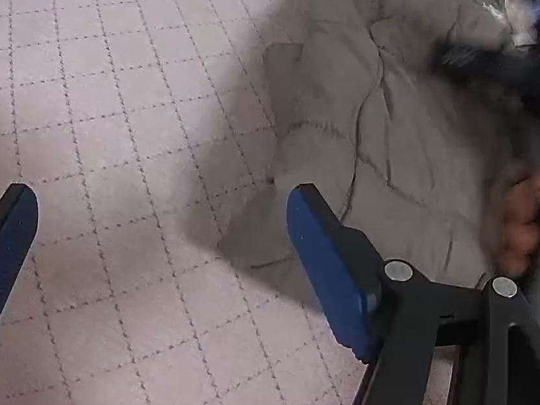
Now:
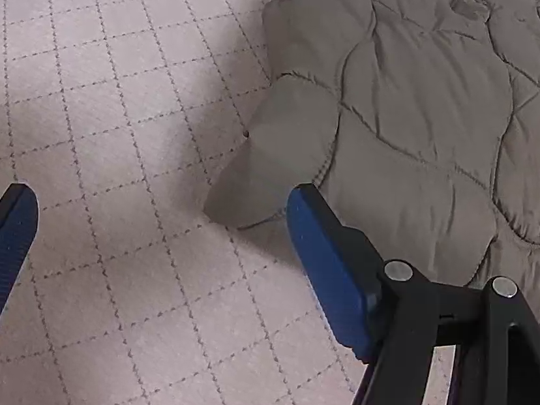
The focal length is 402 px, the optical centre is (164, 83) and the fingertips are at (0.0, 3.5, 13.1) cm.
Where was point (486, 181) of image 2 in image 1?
[479, 223]
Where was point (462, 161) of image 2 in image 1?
[459, 206]
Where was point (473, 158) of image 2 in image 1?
[469, 202]
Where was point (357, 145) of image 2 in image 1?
[370, 191]
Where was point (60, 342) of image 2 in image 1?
[73, 376]
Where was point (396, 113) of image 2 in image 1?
[405, 161]
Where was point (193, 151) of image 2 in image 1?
[200, 188]
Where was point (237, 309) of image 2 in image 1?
[242, 341]
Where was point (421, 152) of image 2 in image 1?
[425, 199]
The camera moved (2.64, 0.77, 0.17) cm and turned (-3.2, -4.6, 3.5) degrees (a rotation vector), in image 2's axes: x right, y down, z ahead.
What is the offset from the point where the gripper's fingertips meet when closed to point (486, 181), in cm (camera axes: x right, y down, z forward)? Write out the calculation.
Match in image 1: (479, 223)
Lens distortion: too large to triangulate
Depth ≈ 13.9 cm
Right of the camera ≈ 15.1 cm
Down from the camera ≈ 4.6 cm
Offset = (right, down, depth) − fingertips = (15.1, 4.6, 13.9) − (0.0, 3.5, 13.1) = (15.1, 1.1, 0.8) cm
Between the fingers? no
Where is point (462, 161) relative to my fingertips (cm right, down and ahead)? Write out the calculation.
Match in image 1: (459, 206)
Lens distortion: too large to triangulate
Depth ≈ 14.6 cm
Right of the camera ≈ 13.8 cm
Down from the camera ≈ 3.6 cm
Offset = (right, down, depth) − fingertips = (13.8, 3.6, 14.6) − (0.0, 3.5, 13.1) = (13.8, 0.1, 1.5) cm
Between the fingers? no
